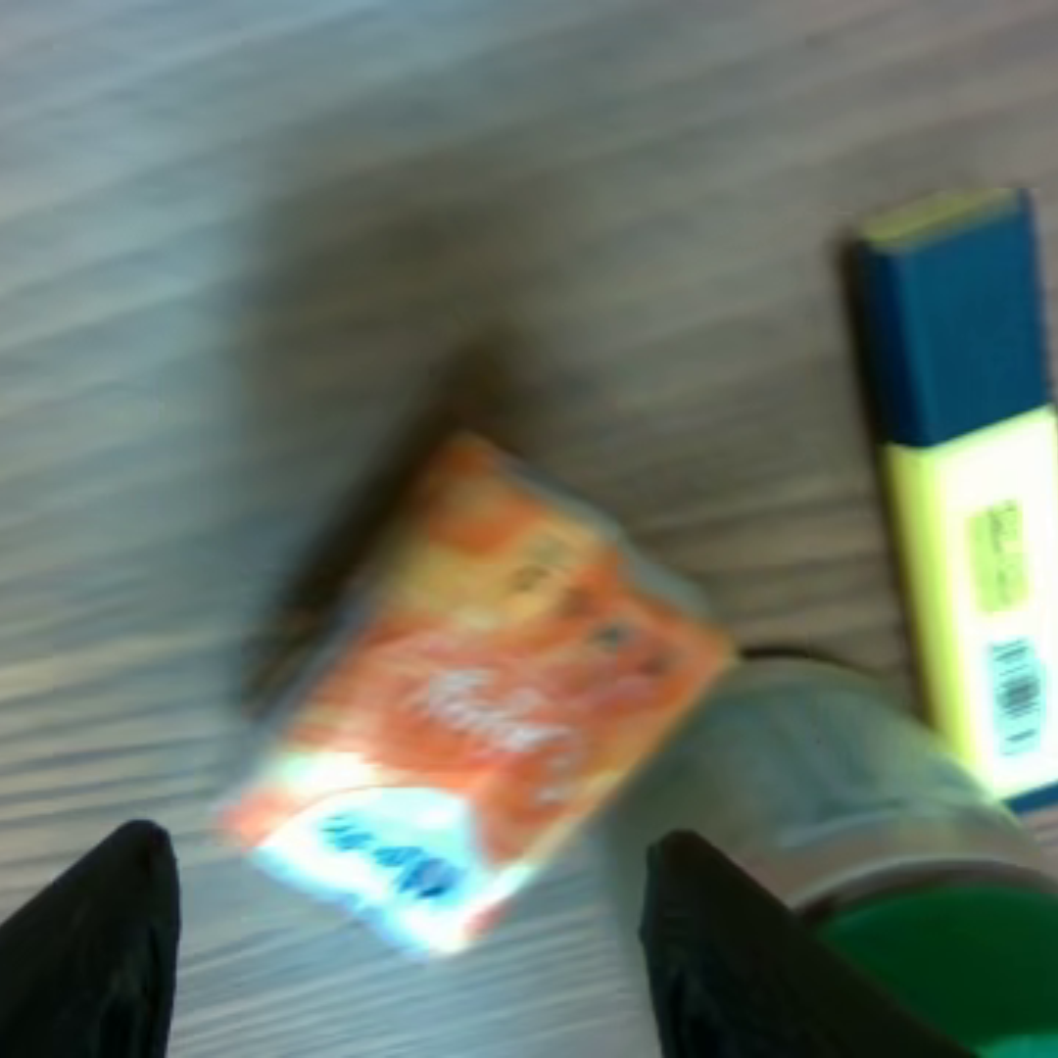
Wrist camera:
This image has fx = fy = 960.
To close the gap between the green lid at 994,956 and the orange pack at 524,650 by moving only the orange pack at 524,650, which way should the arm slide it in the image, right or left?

right

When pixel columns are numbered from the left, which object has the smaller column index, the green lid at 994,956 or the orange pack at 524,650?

the orange pack

